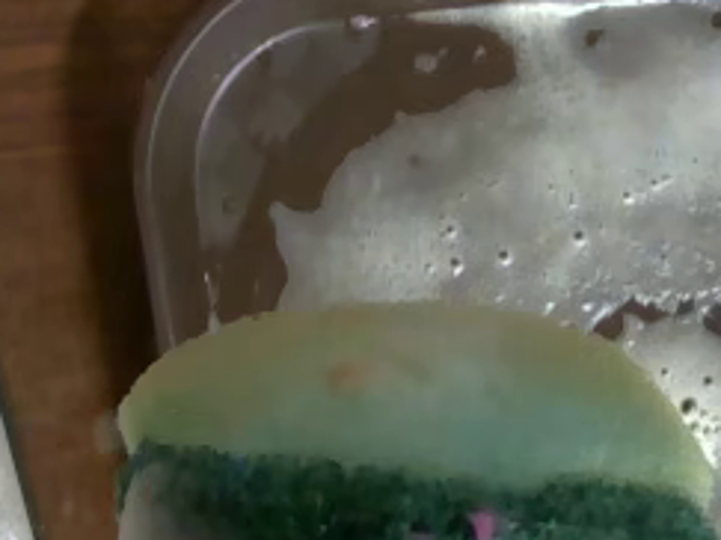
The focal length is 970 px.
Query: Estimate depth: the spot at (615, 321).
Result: It's about 0.254 metres away.
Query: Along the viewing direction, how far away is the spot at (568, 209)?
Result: About 0.246 metres.
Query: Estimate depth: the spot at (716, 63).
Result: I'd estimate 0.248 metres.
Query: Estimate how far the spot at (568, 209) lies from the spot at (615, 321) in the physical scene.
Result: Around 0.034 metres, point to point.
